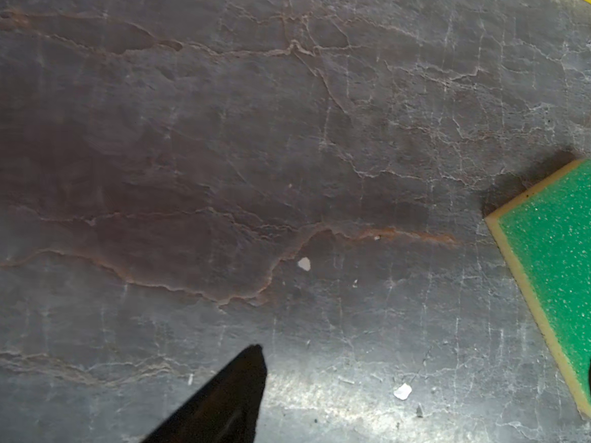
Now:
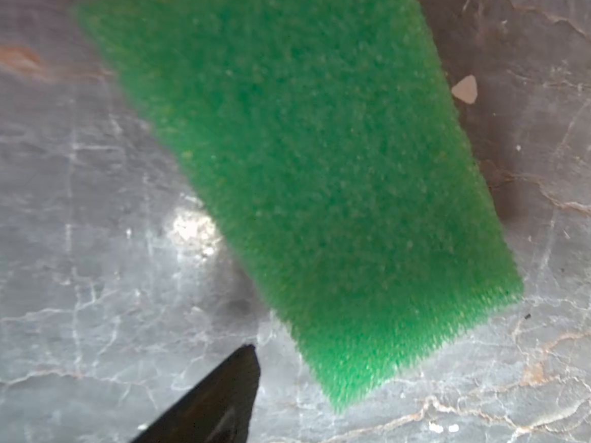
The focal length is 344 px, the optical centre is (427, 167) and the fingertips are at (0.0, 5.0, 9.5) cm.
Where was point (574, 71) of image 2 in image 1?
out of view
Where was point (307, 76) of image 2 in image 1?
[578, 235]
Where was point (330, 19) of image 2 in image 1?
[584, 210]
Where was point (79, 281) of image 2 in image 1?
[459, 350]
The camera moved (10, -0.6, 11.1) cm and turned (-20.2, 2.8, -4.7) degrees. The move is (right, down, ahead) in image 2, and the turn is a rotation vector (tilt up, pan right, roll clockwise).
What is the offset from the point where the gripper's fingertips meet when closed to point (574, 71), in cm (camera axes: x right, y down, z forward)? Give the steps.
Same point in image 1: out of view, so can't triangulate
Estimated depth ≈ 12.1 cm
Right of the camera ≈ 5.2 cm
Down from the camera ≈ -3.2 cm
From the fingertips = (right, down, depth) − fingertips = (5.2, -3.2, 12.1) − (0.0, 5.0, 9.5) = (5.2, -8.2, 2.6) cm
Is that point where the fingertips would close? no
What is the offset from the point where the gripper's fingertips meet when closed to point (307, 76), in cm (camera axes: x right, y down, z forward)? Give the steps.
Same point in image 1: (578, 235)
Lens distortion: small
With the camera's turn undone = (578, 235) rotated by (20.2, -2.8, 4.7) degrees = (556, 124)
Shift in x = 556 − 307 = 249 px
Pixels from centre = 556 − 427 = 129 px
Depth = (focal length × move right − pixels from centre × move ahead) ÷ shift = (344 × 10 − 129 × 11.1) ÷ 249 = (3440 − 1431.9) ÷ 249 = 2008.1 ÷ 249 = 8.1 cm
Right of the camera = (x − centre x) × depth ÷ focal length = (307 − 427) × 8.1 ÷ 344 = -2.8 cm
Down from the camera = (y − centre y) × depth ÷ focal length = (76 − 167) × 8.1 ÷ 344 = -2.1 cm
From the fingertips = (right, down, depth) − fingertips = (-2.8, -2.1, 8.1) − (0.0, 5.0, 9.5) = (-2.8, -7.1, -1.4) cm
Is that point where the fingertips would close? no
